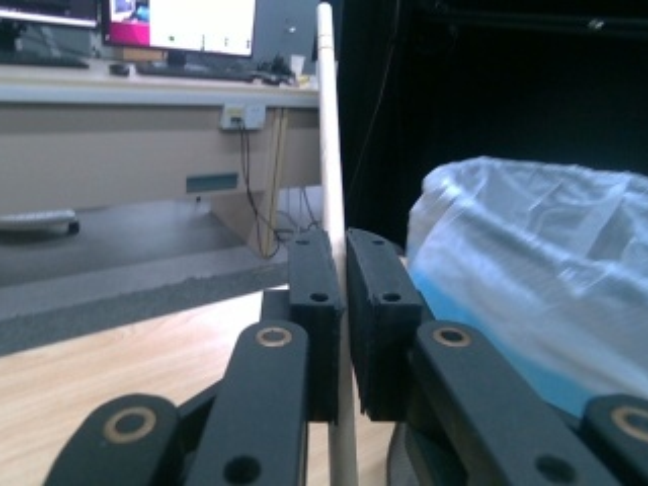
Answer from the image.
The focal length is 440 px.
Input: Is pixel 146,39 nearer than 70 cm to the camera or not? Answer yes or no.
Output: No
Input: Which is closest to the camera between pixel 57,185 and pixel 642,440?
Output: Pixel 642,440
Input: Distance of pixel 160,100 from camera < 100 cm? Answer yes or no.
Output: No
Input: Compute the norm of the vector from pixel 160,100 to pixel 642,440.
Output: 155 cm
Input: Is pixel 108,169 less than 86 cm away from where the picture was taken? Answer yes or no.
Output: No
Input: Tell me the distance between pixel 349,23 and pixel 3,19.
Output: 115 cm
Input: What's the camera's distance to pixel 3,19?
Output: 138 cm
